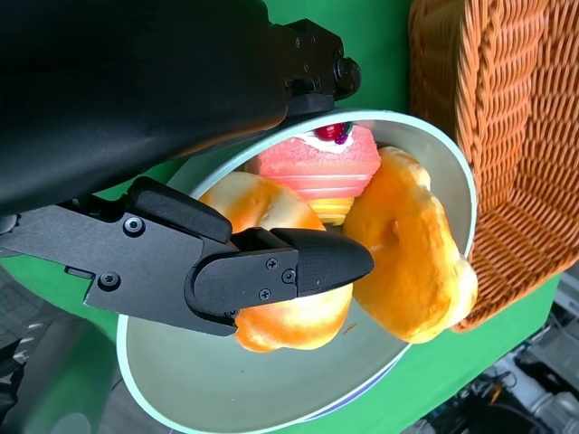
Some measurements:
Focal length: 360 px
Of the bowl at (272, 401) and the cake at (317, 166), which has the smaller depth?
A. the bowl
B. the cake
B.
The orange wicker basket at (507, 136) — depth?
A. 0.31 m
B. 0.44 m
A.
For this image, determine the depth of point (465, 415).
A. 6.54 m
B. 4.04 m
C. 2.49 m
C.
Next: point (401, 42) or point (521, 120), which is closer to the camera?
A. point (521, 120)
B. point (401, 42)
B.
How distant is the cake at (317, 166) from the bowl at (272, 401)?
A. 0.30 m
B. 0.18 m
B.
